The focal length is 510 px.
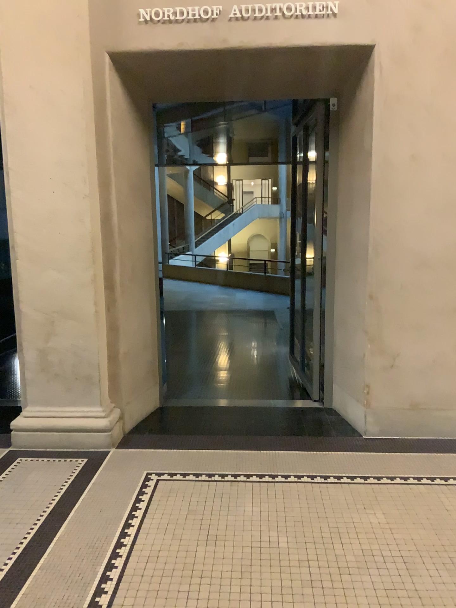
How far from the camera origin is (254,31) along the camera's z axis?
3346 mm

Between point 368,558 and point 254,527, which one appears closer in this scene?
point 368,558

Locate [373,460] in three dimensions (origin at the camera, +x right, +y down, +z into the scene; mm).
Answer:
(946, 1060, 3275)

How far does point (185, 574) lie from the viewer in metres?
2.23

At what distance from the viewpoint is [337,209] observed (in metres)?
4.02

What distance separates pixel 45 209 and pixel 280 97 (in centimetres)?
202

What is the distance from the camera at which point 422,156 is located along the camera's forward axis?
3.39m

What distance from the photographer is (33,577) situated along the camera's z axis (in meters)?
2.25

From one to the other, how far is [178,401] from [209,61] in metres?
2.78

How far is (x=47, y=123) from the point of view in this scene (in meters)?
3.35

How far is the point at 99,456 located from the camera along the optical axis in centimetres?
341

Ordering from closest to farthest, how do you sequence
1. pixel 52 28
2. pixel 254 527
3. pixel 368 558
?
1. pixel 368 558
2. pixel 254 527
3. pixel 52 28

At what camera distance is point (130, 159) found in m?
3.77

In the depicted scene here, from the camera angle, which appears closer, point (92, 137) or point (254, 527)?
point (254, 527)

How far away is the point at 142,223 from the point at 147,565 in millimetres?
2409

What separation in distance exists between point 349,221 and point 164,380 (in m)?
2.36

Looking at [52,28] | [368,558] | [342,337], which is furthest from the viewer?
[342,337]

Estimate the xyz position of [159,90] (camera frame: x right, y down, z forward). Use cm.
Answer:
(-52, -158, 386)

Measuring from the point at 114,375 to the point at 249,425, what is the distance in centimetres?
111

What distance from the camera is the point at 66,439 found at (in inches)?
140

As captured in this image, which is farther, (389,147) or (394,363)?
(394,363)

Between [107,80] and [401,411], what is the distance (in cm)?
314

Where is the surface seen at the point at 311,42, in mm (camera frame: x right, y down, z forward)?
(556, -1683, 3340)
